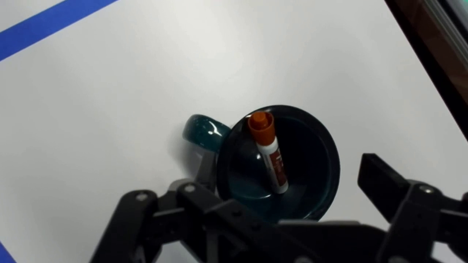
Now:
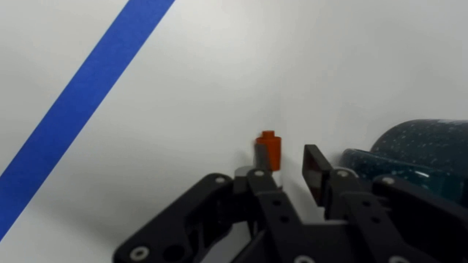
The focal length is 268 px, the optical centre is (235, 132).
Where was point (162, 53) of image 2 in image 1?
[103, 22]
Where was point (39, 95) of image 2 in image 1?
[10, 15]
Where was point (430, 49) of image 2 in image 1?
[286, 88]
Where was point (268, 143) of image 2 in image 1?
moved
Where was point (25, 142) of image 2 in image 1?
out of view
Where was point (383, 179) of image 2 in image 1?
on the gripper
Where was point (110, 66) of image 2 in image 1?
[66, 17]
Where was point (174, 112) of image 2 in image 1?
[95, 61]
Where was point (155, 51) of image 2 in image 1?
[100, 19]
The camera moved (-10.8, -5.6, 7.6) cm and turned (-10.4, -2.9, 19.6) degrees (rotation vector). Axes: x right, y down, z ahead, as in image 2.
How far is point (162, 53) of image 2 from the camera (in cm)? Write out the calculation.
In image 1: (103, 22)
Lens distortion: small
With the camera's turn undone = (103, 22) rotated by (10.4, 2.9, -19.6) degrees = (71, 18)
Shift in x = 71 − 162 = -91 px
Pixels from centre = 71 − 235 = -164 px
Depth = (focal length × move right − pixels from centre × move ahead) / shift = (268 × (-10.8) − (-164) × 7.6) / (-91) = (-2894.4 − (-1246.4)) / (-91) = -1648 / (-91) = 18.1 cm
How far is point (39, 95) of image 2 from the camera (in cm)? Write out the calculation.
In image 1: (10, 15)
Lens distortion: small
With the camera's turn undone = (10, 15) rotated by (10.4, 2.9, -19.6) degrees = (-17, 46)
Shift in x = -17 − 39 = -56 px
Pixels from centre = -17 − 235 = -252 px
Depth = (focal length × move right − pixels from centre × move ahead) / shift = (268 × (-10.8) − (-252) × 7.6) / (-56) = (-2894.4 − (-1915.2)) / (-56) = -979.2 / (-56) = 17.5 cm
